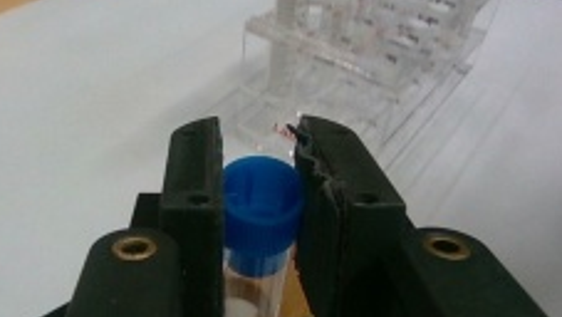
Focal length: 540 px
The point at (139, 174) and the point at (152, 40): how much farther off is the second one?
=> approximately 9.6 centimeters
Say which is more distant from the camera: the point at (16, 65) or the point at (506, 60).
=> the point at (506, 60)
How much distance separates the camera from the point at (231, 102)?
=> approximately 32.7 centimeters
I need the actual distance from the point at (231, 102) to the point at (258, 68), not the on-screen one.
=> approximately 4.1 centimeters
